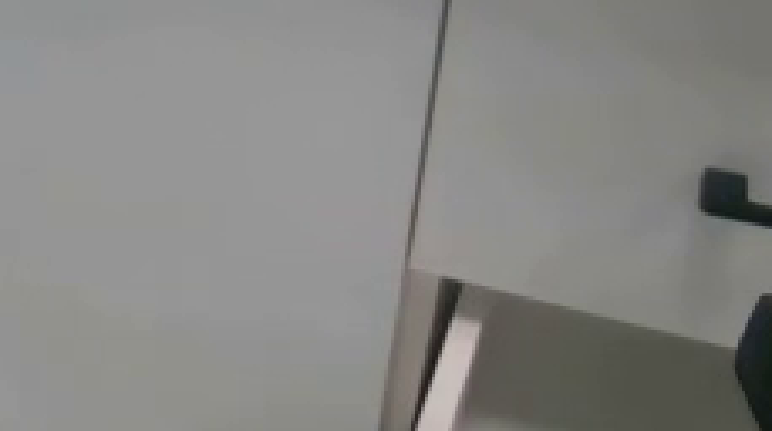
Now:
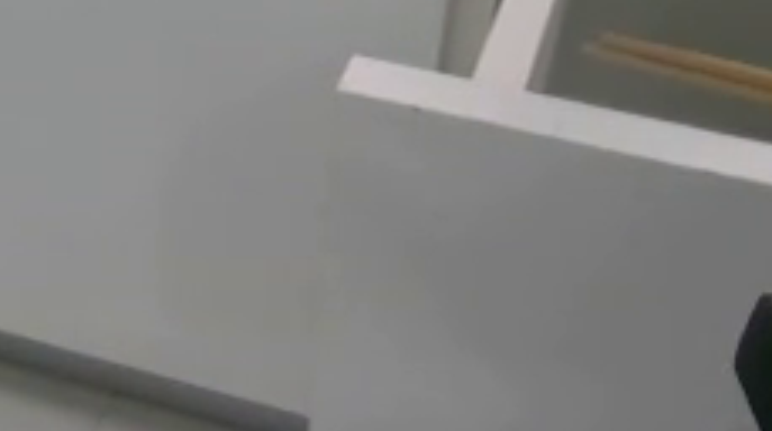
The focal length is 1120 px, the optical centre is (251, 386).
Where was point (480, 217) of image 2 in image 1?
out of view
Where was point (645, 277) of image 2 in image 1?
out of view
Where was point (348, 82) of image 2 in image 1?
out of view
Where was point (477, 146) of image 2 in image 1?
out of view
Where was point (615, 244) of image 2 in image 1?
out of view
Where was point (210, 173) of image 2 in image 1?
out of view
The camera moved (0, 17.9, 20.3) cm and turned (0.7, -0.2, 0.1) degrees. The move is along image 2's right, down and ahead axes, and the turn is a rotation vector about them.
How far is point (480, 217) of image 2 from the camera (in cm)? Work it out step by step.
In image 1: out of view, so can't triangulate
Estimated depth: about 32.0 cm
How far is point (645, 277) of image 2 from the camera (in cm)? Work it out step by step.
In image 1: out of view, so can't triangulate
Estimated depth: about 31.6 cm
